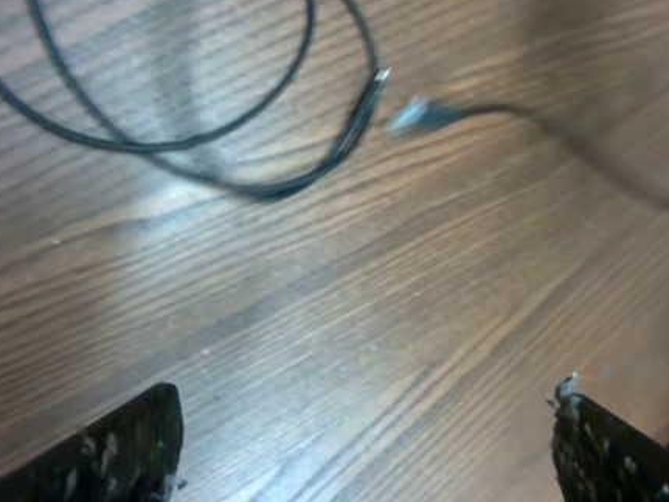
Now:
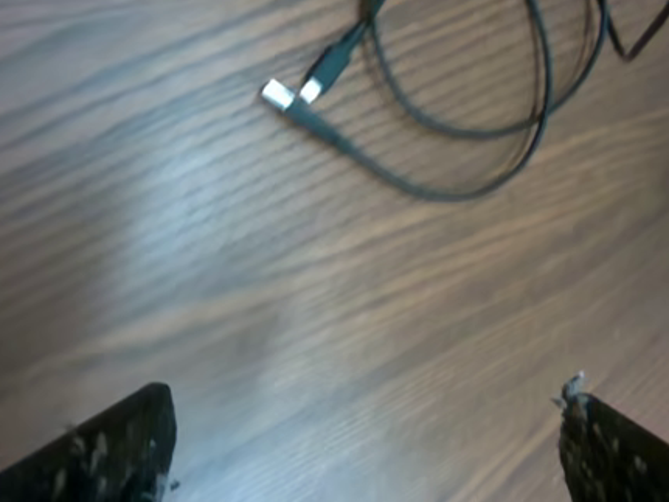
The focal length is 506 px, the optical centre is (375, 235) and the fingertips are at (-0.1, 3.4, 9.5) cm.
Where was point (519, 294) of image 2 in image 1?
[490, 185]
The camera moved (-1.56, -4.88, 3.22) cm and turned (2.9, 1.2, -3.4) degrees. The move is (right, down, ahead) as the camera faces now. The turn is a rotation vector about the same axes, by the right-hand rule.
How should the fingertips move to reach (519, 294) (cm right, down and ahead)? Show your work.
Match in image 1: (490, 185)
Lens distortion: small
Corrected for the turn = (490, 185) rotated by (-2.9, -1.2, 3.4) degrees = (481, 217)
Disparity in y = 217 - 294 = -77 px
Pixels from centre = 217 - 235 = -18 px
Depth = (focal length · move down - pixels from centre · move ahead) / disparity = (506 · (-4.88) - (-18) · 3.22) / (-77) = (-2469.28 - (-57.96)) / (-77) = -2411.32 / (-77) = 31.3 cm
Right of the camera = (x - centre x) · depth / focal length = (519 - 375) · 31.3 / 506 = 8.9 cm
Down from the camera = (y - centre y) · depth / focal length = (294 - 235) · 31.3 / 506 = 3.6 cm
From the fingertips = (right, down, depth) - fingertips = (8.9, 3.6, 31.3) - (-0.1, 3.4, 9.5) = (9.0, 0.2, 21.8) cm
Is that point where the fingertips would close? no
